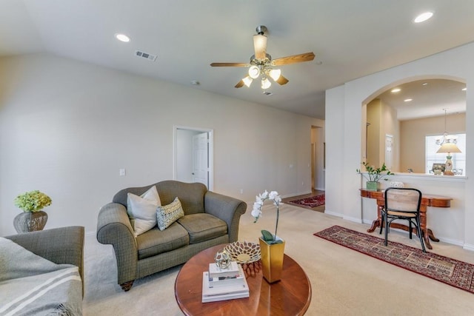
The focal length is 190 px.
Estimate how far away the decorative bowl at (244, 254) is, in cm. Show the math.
Endpoints: (223, 249), (260, 249)
Real size ≈ 33.3 cm
Size in pixels = 260 - 223 = 37 px
Distance = focal length × real size / size in pixels = 190 × 33.3 / 37 = 171.0 cm
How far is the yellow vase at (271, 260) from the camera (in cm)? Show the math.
Endpoints: (272, 243), (269, 283)
Real size ≈ 27.8 cm
Size in pixels = √((272 - 269)² + (283 - 243)²) = 40 px
Distance = focal length × real size / size in pixels = 190 × 27.8 / 40 = 132.1 cm
